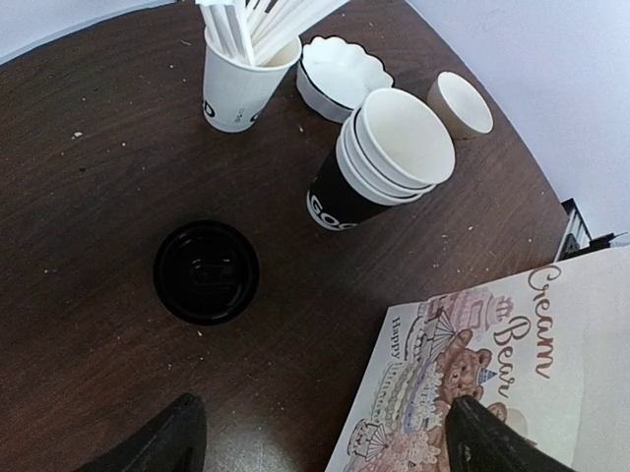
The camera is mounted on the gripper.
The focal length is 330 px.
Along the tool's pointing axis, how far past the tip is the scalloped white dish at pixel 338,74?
41.9 centimeters.
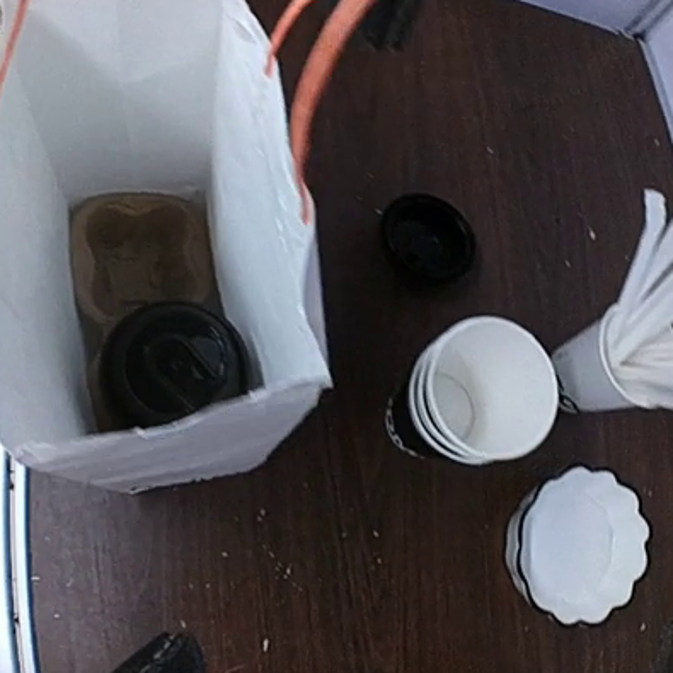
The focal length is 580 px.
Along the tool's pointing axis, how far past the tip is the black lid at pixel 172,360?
21.2 centimeters.
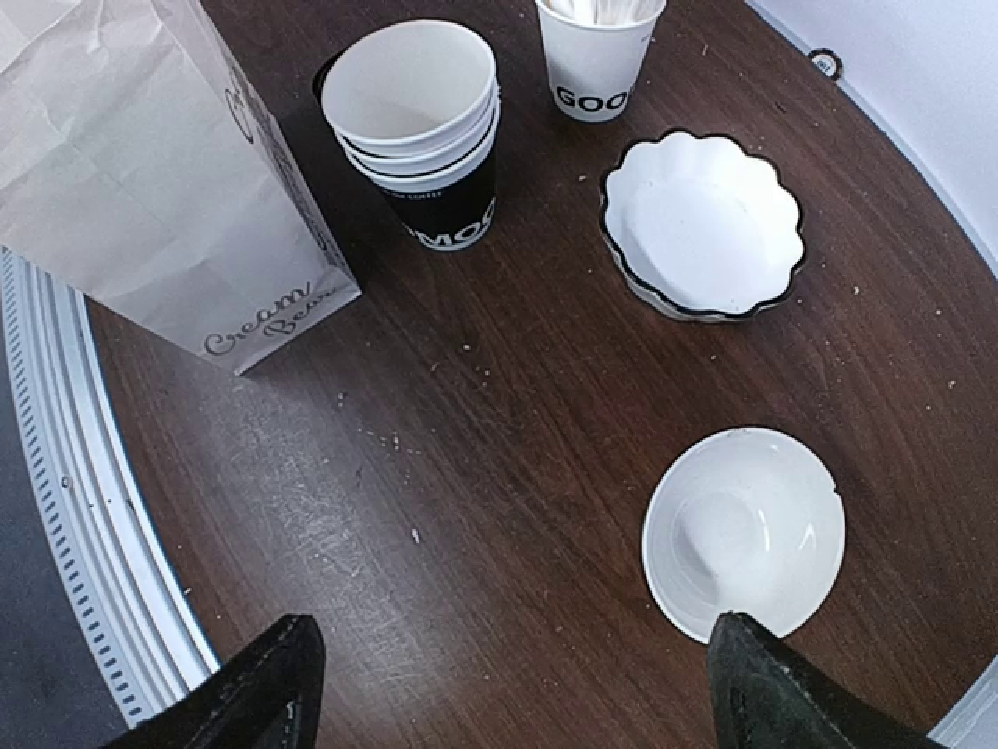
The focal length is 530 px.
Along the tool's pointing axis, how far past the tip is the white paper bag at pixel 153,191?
12.8 centimeters.
